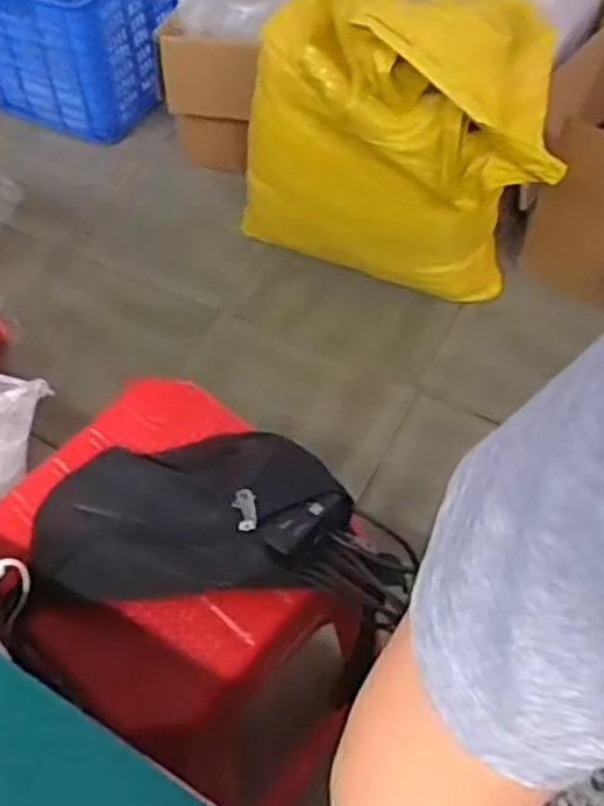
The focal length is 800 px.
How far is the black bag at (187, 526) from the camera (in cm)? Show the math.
Endpoints: (32, 531), (352, 504)
True span ≈ 28.2 cm
Apparent span = √((352 - 32)² + (531 - 504)²) = 321 px
Distance from the camera = focal length × true span / apparent span = 800 × 28.2 / 321 = 70.3 cm
